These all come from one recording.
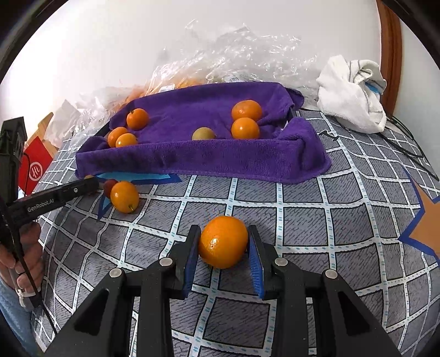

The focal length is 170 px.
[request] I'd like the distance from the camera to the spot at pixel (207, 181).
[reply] approx. 167 millimeters
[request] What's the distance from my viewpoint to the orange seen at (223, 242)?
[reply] approx. 97 millimeters
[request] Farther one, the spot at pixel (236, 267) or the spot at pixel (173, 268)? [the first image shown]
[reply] the spot at pixel (236, 267)
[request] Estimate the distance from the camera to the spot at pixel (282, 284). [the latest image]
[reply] approx. 61 millimeters
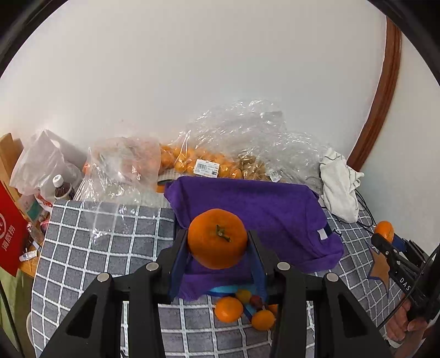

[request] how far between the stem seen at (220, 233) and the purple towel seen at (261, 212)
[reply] approx. 270 millimeters
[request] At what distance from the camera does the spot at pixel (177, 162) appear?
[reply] approx. 401 millimeters
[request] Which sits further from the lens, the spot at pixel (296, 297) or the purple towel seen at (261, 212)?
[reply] the purple towel seen at (261, 212)
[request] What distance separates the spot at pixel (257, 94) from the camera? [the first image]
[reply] approx. 266 millimeters
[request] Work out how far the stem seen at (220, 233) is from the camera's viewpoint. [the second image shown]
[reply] approx. 103 millimeters
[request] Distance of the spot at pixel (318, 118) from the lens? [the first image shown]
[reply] approx. 217 millimeters
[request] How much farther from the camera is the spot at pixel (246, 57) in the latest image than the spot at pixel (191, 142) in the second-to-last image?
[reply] 162 millimeters
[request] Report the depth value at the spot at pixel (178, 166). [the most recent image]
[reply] approx. 401 millimeters
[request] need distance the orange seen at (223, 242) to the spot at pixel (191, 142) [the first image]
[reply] approx. 98 millimeters
